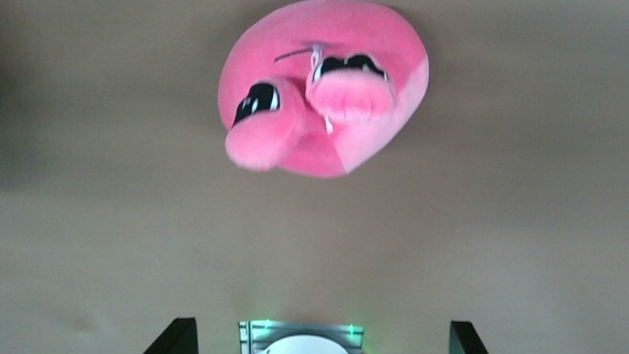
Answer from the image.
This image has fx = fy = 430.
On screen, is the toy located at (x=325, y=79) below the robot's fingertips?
No.
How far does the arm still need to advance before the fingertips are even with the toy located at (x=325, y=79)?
Estimated 10.6 cm.
